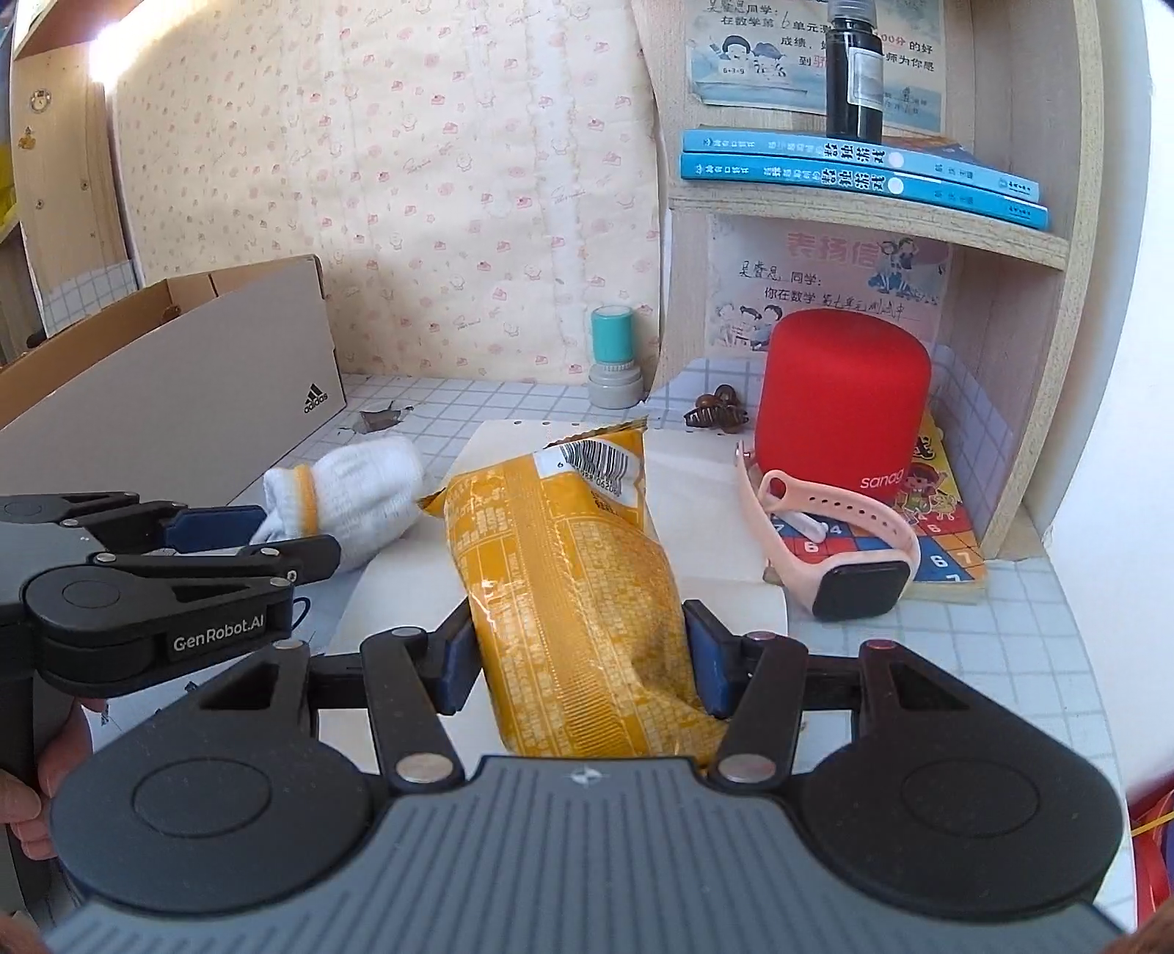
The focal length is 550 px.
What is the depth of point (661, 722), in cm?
9.9
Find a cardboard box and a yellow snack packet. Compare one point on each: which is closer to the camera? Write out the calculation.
Cardboard box: at (189, 385), depth ~ 24.3 cm
Yellow snack packet: at (564, 571), depth ~ 12.1 cm
Comparison: 12.1 < 24.3
Answer: yellow snack packet
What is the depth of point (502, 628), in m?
0.12
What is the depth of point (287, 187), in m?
0.34
